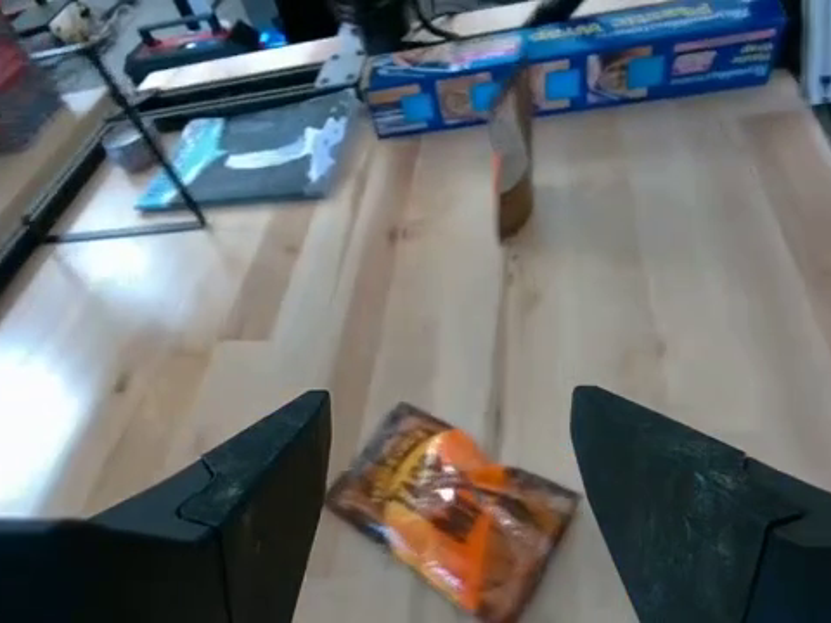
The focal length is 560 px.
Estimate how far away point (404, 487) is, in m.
0.308
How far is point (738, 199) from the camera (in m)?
0.397
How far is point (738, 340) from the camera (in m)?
0.328
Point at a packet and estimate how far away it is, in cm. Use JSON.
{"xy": [468, 516], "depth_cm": 28.3}
